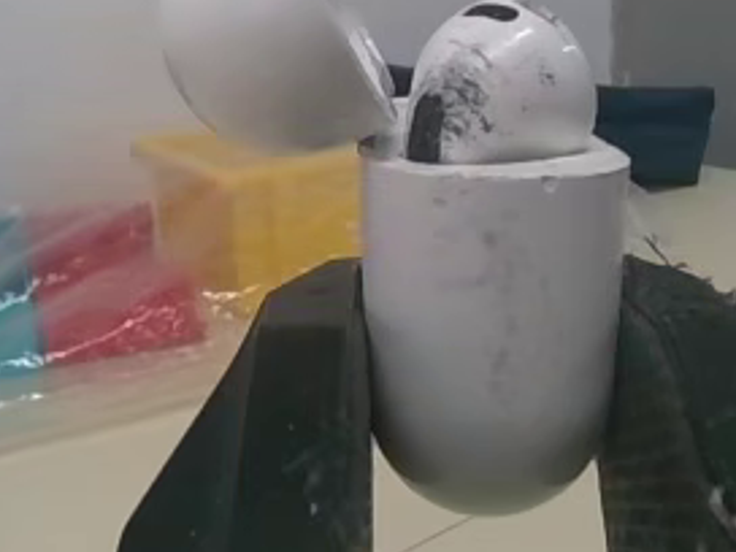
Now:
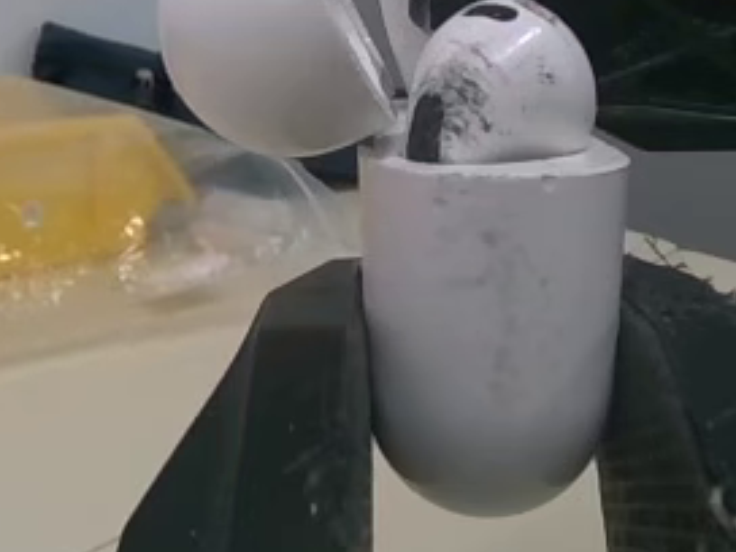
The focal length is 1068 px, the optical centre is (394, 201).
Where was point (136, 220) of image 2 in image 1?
hidden
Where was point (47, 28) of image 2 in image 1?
hidden
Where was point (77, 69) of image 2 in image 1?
hidden
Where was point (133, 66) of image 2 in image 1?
hidden
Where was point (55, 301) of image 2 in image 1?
hidden
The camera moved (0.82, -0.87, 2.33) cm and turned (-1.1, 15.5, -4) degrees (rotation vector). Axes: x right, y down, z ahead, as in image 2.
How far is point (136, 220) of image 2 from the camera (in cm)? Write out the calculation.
Same point in image 1: hidden, so can't triangulate
Estimated depth ~ 56.2 cm
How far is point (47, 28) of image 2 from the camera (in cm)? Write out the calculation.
Same point in image 1: hidden, so can't triangulate
Estimated depth ~ 72.5 cm
